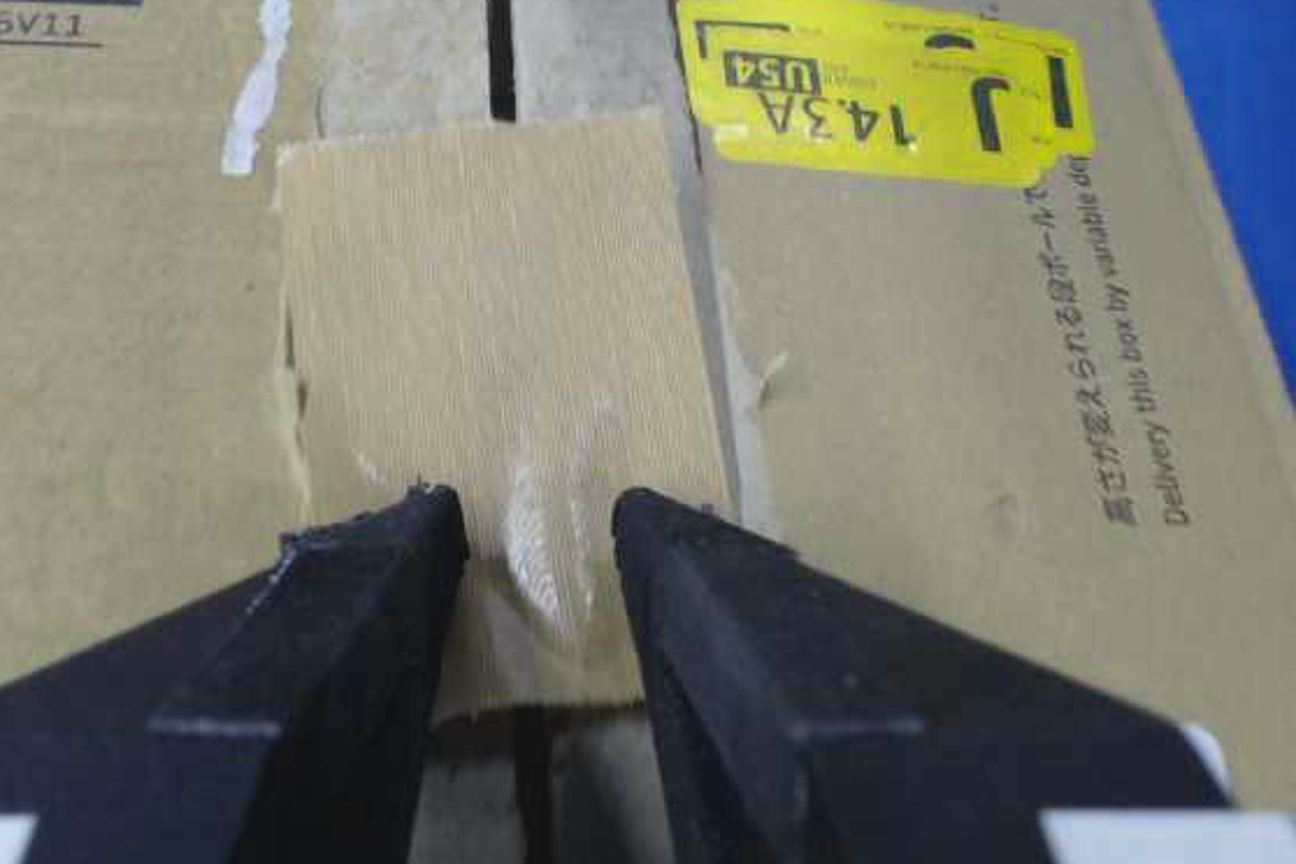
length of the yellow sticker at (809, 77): 6.1 cm.
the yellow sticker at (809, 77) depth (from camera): 21.4 cm.
